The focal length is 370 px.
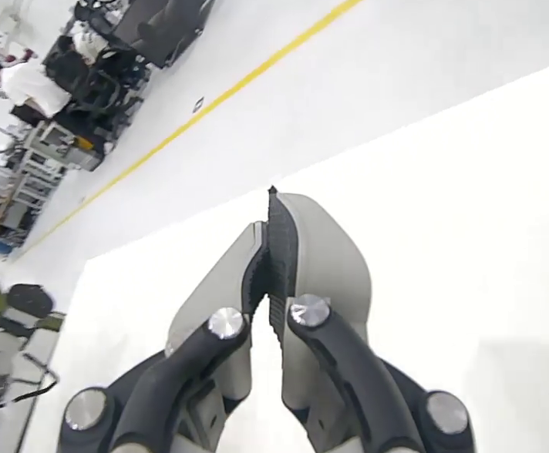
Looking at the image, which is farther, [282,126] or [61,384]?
[282,126]

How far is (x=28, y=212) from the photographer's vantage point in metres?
4.24

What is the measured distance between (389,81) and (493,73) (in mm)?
369

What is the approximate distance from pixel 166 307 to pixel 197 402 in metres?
0.44

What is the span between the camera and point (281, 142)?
1.57 metres

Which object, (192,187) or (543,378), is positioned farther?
(192,187)

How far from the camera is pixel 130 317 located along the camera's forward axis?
0.55 meters

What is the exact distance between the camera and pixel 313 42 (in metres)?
1.75

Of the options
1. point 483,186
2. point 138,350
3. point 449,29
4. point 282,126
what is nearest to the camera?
point 483,186

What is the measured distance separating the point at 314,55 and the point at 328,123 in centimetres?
50.1

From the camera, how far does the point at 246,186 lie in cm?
161.1

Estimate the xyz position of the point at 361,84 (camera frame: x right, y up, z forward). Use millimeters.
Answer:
(330, 550, 1366)

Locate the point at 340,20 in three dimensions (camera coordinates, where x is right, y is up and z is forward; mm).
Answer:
(310, 981, 1667)

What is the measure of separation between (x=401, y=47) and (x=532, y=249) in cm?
133.1

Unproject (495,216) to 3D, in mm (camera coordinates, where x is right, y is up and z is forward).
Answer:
(135, 7, 216)

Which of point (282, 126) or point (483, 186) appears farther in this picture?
point (282, 126)

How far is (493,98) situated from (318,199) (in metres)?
0.17

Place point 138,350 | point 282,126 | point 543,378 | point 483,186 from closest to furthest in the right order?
point 543,378
point 483,186
point 138,350
point 282,126

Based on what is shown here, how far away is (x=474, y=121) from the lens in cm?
25.0

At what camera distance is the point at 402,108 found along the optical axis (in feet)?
3.85

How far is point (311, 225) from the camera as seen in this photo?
0.344 ft

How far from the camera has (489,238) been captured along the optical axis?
0.21 m

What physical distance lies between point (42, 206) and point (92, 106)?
6.350ft
